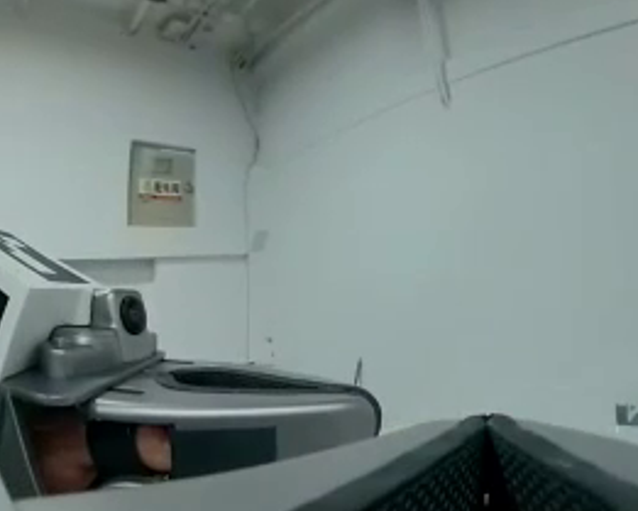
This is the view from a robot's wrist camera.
[INFO] the point at (565, 84) range from camera (metres): 1.2
[INFO] relative depth the point at (490, 243) wrt the point at (602, 314) (metres): 0.4
[INFO] the point at (345, 101) vs the point at (448, 316) closest: point at (448, 316)
[INFO] distance from camera to the point at (565, 206) (metres): 1.2
[INFO] the point at (490, 243) → the point at (565, 206) length (metres): 0.4
[INFO] estimated depth of the point at (536, 399) (metres): 1.3
[INFO] direct distance the point at (536, 399)–the point at (565, 84) (metres): 1.4
[INFO] Distance (the point at (448, 316), the point at (345, 101)) (metres): 1.4
